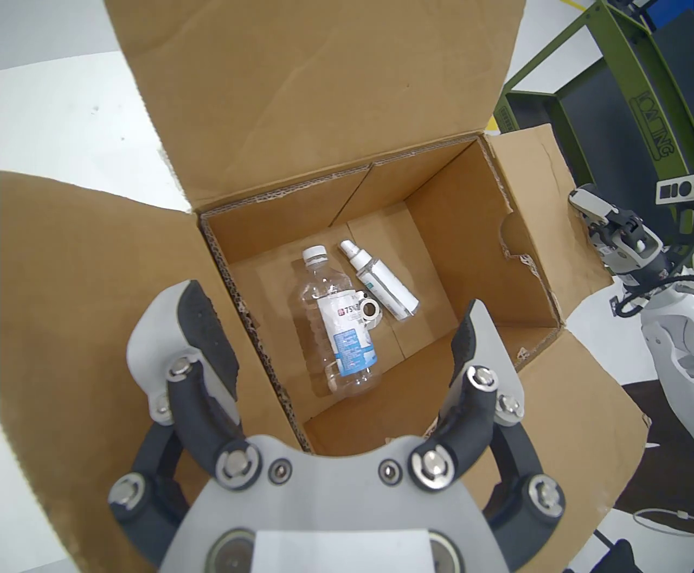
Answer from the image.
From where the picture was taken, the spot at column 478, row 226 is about 12.7 inches away.
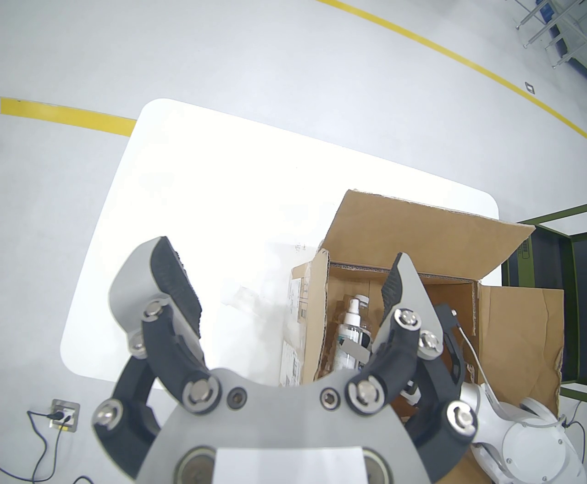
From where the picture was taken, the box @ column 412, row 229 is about 10.7 inches away.
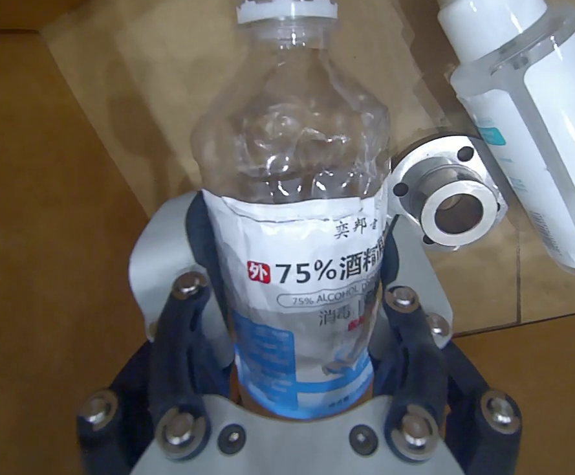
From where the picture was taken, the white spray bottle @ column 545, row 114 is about 3.3 inches away.
